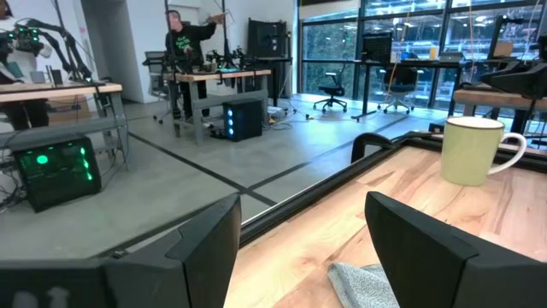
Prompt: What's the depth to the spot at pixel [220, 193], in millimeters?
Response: about 2320 mm

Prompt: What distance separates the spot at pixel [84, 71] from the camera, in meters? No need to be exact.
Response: about 2.60 m

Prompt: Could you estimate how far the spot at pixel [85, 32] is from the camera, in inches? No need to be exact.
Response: about 221 in

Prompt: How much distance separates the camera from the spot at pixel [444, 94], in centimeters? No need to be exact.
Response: about 438 cm

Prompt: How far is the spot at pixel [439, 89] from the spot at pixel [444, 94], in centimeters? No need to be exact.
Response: about 11 cm

